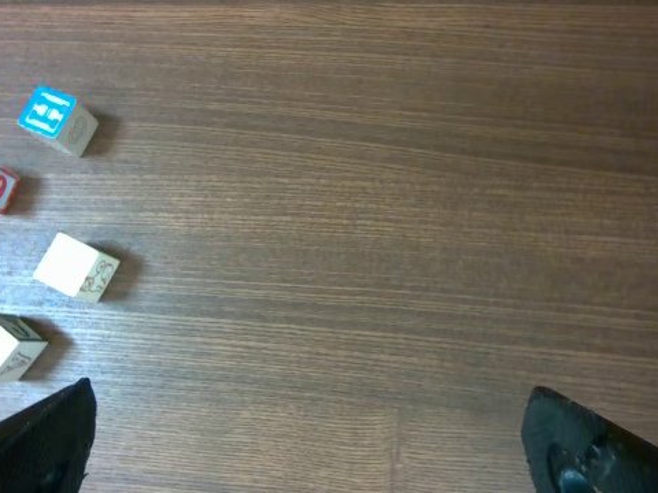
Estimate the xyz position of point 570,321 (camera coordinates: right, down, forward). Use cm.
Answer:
(14.9, 4.6, 28.0)

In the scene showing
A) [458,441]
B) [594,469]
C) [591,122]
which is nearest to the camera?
[594,469]

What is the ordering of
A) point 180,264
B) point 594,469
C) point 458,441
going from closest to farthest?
point 594,469 < point 458,441 < point 180,264

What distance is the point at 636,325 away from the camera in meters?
0.280

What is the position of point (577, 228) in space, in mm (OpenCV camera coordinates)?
(161, -12, 295)

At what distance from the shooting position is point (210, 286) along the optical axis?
0.283m

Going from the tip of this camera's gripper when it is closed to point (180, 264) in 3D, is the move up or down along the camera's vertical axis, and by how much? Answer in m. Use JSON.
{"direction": "up", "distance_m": 0.022}

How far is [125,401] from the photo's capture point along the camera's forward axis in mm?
265

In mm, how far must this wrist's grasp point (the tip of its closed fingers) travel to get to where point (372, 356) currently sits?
184

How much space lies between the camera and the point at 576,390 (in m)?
0.270

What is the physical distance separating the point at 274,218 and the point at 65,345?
15.6 cm

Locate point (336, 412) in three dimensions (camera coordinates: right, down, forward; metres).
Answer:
(0.004, 0.099, 0.266)

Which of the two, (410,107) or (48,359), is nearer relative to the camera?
(48,359)

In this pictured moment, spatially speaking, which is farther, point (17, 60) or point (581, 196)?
point (17, 60)

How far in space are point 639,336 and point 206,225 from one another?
0.920ft

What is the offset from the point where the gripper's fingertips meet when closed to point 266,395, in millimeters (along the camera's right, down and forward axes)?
(-34, 55, 173)

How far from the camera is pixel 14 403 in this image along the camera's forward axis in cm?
26.4

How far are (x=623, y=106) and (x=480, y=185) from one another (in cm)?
12.0

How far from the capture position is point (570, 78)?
32.2cm

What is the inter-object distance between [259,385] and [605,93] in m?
0.309

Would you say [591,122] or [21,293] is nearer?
[21,293]

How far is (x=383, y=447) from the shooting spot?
26.1cm

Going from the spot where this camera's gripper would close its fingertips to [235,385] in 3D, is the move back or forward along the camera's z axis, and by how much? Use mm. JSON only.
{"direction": "forward", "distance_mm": 174}

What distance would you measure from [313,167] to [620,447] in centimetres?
25.5

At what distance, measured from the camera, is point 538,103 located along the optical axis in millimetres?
317

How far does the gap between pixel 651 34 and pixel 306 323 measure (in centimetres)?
32.6

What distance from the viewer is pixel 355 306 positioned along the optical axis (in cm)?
28.1
